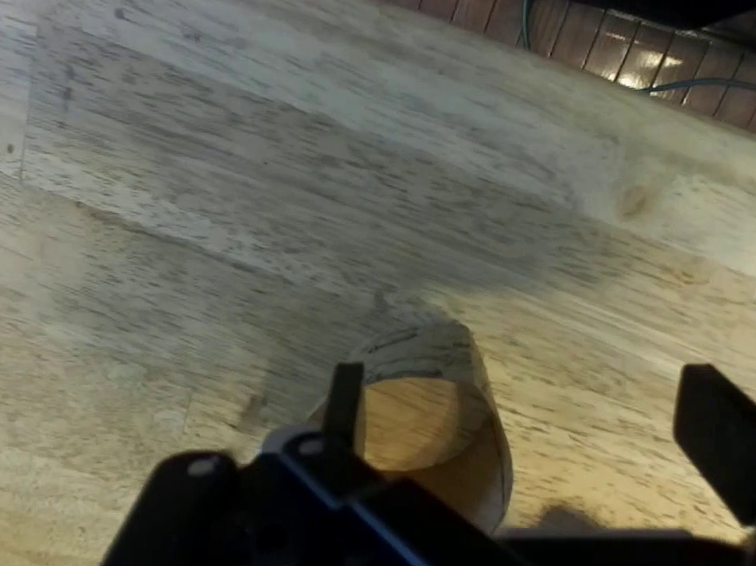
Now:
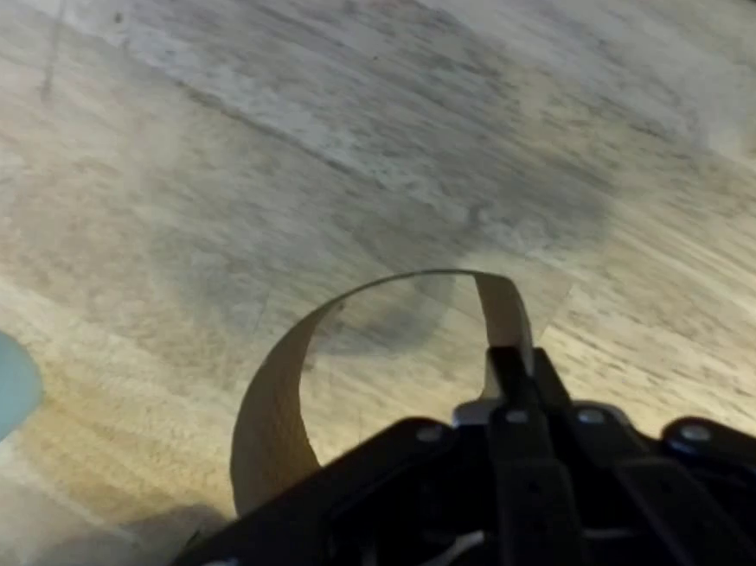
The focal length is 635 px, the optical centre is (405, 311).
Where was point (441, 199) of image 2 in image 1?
[346, 287]
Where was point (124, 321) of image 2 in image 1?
[48, 441]
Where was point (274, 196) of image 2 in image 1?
[184, 302]
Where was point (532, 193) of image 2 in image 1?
[431, 273]
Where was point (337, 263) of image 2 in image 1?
[254, 359]
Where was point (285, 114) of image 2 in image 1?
[185, 223]
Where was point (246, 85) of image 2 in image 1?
[143, 199]
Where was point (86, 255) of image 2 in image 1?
[2, 380]
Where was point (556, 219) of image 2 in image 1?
[458, 295]
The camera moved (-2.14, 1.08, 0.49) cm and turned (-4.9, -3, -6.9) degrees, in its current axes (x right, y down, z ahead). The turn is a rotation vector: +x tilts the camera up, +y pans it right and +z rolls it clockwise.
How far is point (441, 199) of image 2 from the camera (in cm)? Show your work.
In image 1: (346, 287)
Lens distortion: small
Corrected for the turn = (346, 287) rotated by (4.9, 3, 6.9) degrees = (386, 228)
Parallax in x = 386 - 441 = -55 px
Pixels from centre = 386 - 405 = -19 px
Depth = (focal length * move right - pixels from centre * move ahead) / parallax = (635 * (-2.14) - (-19) * 0.49) / (-55) = (-1358.9 - (-9.31)) / (-55) = -1349.59 / (-55) = 24.5 cm
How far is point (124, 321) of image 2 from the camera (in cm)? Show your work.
In image 1: (48, 441)
Lens distortion: small
Corrected for the turn = (48, 441) rotated by (4.9, 3, 6.9) degrees = (85, 343)
Parallax in x = 85 - 124 = -39 px
Pixels from centre = 85 - 405 = -320 px
Depth = (focal length * move right - pixels from centre * move ahead) / parallax = (635 * (-2.14) - (-320) * 0.49) / (-39) = (-1358.9 - (-156.8)) / (-39) = -1202.1 / (-39) = 30.8 cm
